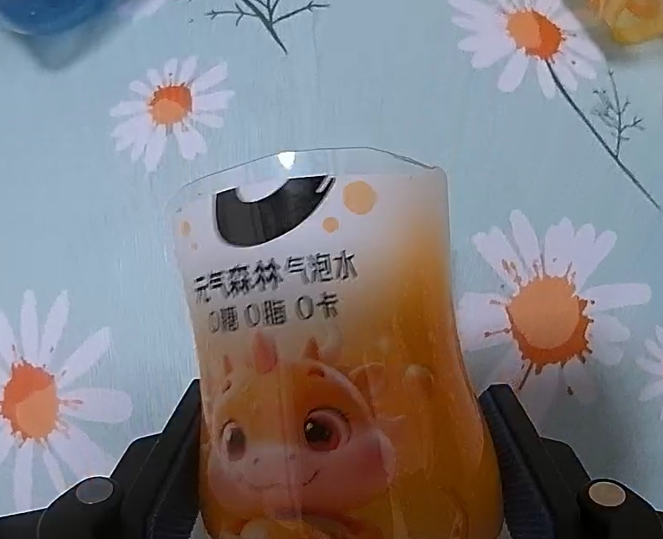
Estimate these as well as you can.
The spot at pixel x=45, y=391 lies at a distance from the orange cartoon-label cup seen at x=331, y=384 of about 10.3 cm.
The orange cartoon-label cup seen at x=331, y=384 has a depth from the camera of 7.8 cm.
Checking the spot at pixel x=354, y=343 against the spot at pixel x=343, y=31, the one with less depth is the spot at pixel x=354, y=343.
Of the spot at pixel x=108, y=222 and the spot at pixel x=168, y=463, the shallower in depth is the spot at pixel x=168, y=463.
